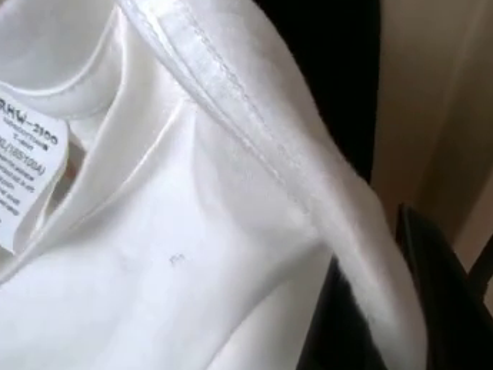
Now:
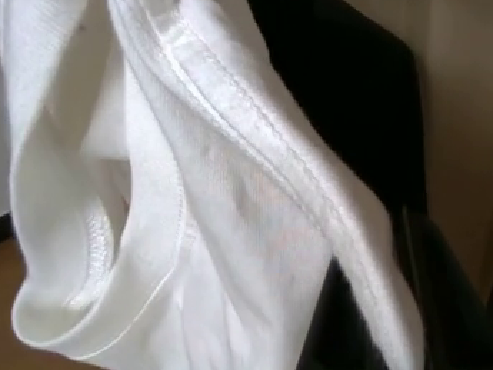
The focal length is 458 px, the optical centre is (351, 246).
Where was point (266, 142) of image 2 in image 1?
moved
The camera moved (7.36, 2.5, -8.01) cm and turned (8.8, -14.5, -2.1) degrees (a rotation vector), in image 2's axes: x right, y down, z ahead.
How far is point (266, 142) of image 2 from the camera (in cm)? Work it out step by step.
Same point in image 1: it moved, so can't triangulate
Depth ≈ 10.6 cm
